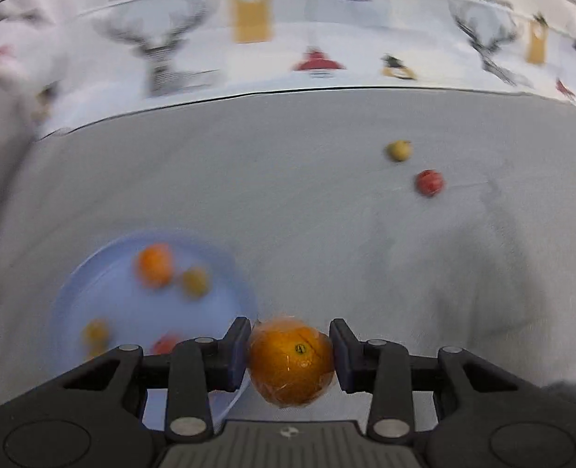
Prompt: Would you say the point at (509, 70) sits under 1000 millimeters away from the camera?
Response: yes

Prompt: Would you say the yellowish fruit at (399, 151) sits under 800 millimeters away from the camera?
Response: yes

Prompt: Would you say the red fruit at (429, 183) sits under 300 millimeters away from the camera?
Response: no

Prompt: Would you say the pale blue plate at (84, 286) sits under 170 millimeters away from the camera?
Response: no

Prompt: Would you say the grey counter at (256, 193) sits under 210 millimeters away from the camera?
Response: no

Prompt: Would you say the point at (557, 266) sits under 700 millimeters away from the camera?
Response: yes

